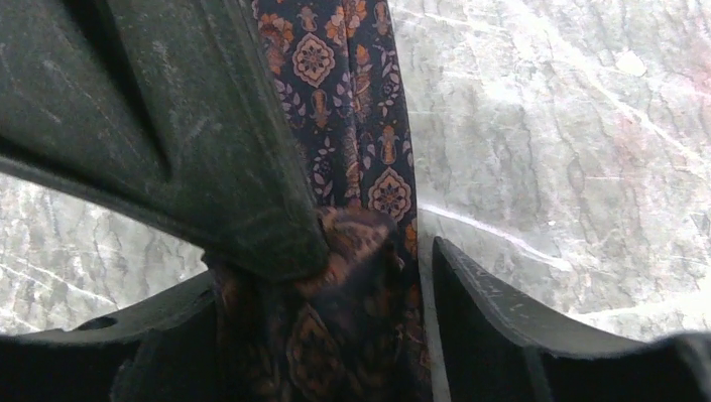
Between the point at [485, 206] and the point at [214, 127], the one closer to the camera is the point at [214, 127].
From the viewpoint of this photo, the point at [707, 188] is 145 mm away.
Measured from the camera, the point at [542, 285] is 146 mm away.
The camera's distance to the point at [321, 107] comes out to 156 mm.
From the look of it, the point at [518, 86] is 162 mm from the camera.
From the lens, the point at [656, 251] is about 143 mm away.
